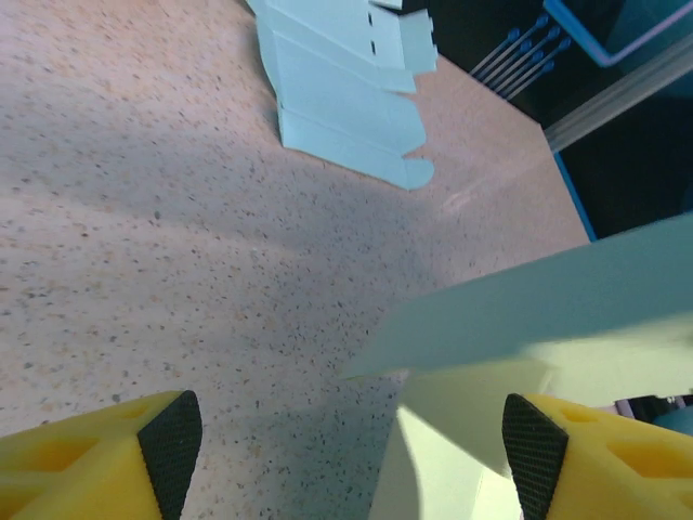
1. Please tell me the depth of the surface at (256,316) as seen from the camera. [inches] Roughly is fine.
10in
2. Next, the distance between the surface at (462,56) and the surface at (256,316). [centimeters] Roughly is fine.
60cm
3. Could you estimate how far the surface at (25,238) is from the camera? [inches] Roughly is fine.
8in
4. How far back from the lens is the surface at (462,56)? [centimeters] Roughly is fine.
67cm
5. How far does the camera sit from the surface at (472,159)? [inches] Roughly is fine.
22in
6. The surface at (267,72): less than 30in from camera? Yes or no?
Yes
